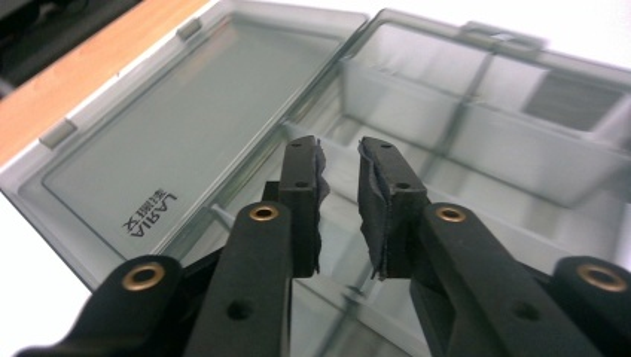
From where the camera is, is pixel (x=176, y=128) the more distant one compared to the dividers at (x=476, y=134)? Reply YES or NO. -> YES
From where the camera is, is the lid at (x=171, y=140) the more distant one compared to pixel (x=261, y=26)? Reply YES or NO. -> NO
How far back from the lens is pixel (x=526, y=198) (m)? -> 0.16 metres
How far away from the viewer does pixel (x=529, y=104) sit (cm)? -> 18 centimetres
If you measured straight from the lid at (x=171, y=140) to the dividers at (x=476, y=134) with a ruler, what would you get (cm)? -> 17 centimetres
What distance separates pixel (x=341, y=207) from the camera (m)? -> 0.17 metres
